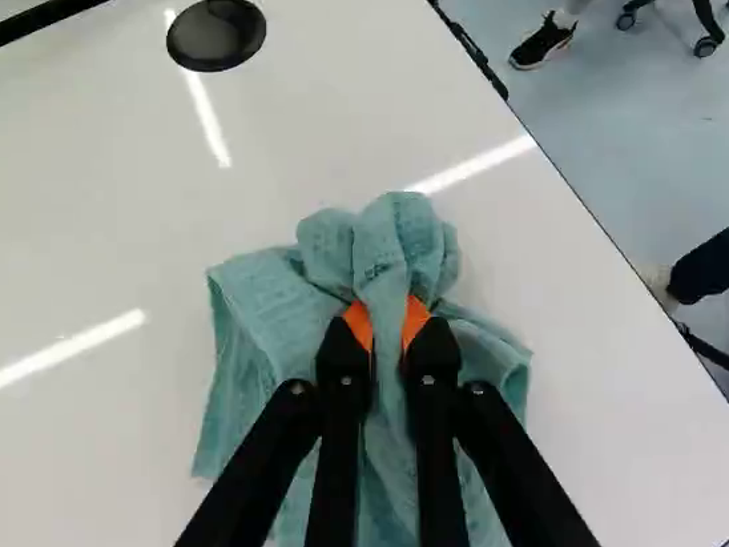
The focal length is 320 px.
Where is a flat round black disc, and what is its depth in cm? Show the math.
Location: (214, 33)
Edges: (167, 40), (265, 29)
Apparent size = sqrt((265 - 167)^2 + (40 - 29)^2) = 99 px
True size ≈ 8.8 cm
Distance = focal length * true size / apparent size = 320 * 8.8 / 99 = 28.4 cm
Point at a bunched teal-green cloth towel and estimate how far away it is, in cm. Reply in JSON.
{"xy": [407, 228], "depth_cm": 15.8}
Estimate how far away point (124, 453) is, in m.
0.187
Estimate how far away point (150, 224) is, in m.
0.230
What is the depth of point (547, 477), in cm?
9.4
